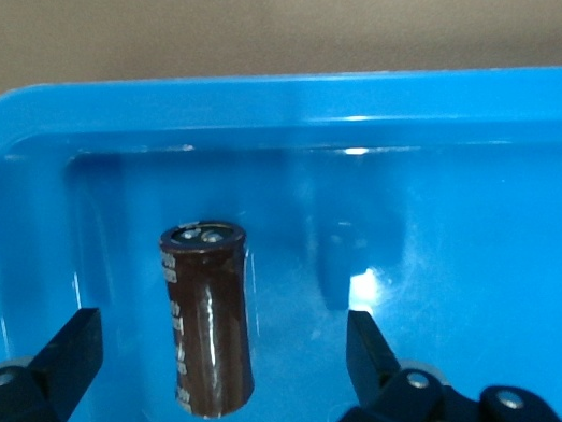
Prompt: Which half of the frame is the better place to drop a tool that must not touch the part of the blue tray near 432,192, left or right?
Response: left

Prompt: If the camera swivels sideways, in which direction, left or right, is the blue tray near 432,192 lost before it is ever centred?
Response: left

